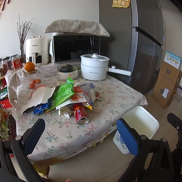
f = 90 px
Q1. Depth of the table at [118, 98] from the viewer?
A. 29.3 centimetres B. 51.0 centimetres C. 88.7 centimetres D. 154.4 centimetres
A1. B

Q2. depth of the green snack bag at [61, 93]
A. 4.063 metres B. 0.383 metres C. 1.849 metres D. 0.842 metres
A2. B

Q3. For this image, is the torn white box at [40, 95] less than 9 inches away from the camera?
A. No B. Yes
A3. A

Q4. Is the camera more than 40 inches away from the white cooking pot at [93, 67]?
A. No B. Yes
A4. A

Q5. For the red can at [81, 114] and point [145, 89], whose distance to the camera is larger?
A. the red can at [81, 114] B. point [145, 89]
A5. B

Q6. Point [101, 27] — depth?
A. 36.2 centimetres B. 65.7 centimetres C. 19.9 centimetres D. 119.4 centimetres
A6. B

